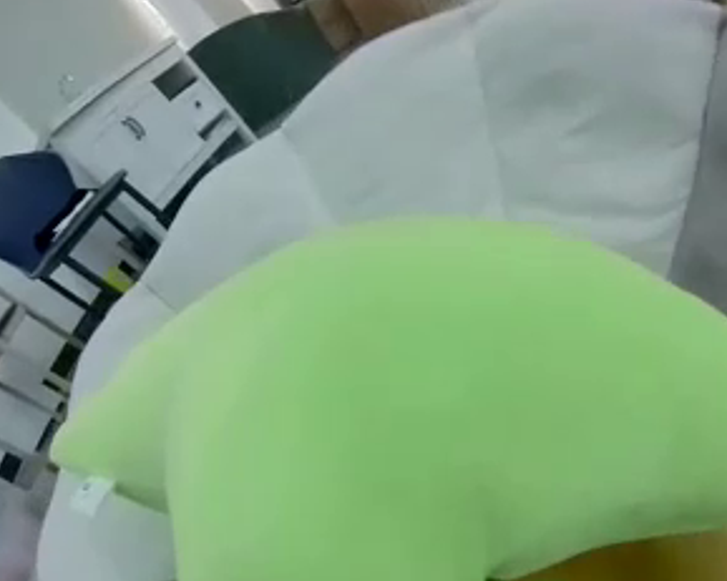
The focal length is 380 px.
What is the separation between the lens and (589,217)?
12.29 inches

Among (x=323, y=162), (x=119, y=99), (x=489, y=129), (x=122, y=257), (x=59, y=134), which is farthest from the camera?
(x=122, y=257)

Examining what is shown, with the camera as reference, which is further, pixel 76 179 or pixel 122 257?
pixel 122 257

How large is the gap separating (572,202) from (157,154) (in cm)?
196.6

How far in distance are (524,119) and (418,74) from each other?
0.136m

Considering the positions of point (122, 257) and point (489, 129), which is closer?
point (489, 129)

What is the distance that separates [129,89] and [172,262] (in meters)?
1.810

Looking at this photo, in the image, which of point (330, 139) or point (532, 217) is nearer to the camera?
point (532, 217)

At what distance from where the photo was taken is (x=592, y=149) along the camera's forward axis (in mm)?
312

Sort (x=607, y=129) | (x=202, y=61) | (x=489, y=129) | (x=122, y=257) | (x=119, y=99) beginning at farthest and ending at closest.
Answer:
(x=202, y=61) → (x=122, y=257) → (x=119, y=99) → (x=489, y=129) → (x=607, y=129)

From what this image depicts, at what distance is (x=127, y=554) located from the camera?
0.765 feet

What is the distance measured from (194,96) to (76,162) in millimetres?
797

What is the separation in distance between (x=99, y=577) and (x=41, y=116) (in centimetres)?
248.6

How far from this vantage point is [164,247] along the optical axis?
0.480 metres

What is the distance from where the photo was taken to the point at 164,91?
184.9 cm

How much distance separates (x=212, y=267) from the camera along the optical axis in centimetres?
43.0

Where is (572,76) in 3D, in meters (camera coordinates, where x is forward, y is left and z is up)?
(0.321, -0.187, 0.203)

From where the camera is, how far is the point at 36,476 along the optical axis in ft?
3.608

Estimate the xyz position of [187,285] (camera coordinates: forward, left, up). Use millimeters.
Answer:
(430, 206, 12)

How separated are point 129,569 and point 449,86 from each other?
1.810 feet

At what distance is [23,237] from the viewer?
107.6 centimetres

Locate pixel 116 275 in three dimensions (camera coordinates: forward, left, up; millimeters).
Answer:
(1768, 1245, 129)

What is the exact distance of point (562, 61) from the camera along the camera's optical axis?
328 mm
